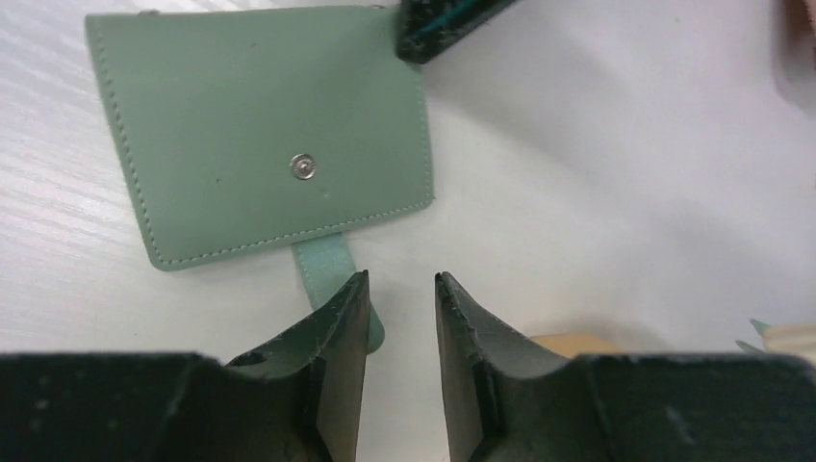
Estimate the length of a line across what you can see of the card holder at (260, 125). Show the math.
Physical size: about 10.5 cm
Edge pixels: (121, 164), (430, 150)
Size in the image = sqrt((430 - 121)^2 + (164 - 150)^2) = 309 px
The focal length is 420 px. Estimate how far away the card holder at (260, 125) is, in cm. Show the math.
Depth = focal length * physical size / size in the image = 420 * 10.5 / 309 = 14.3 cm
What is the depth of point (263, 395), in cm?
4.6
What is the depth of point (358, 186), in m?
0.156
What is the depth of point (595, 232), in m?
0.236
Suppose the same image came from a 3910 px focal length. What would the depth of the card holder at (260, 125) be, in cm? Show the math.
Depth = focal length * physical size / size in the image = 3910 * 10.5 / 309 = 132.9 cm
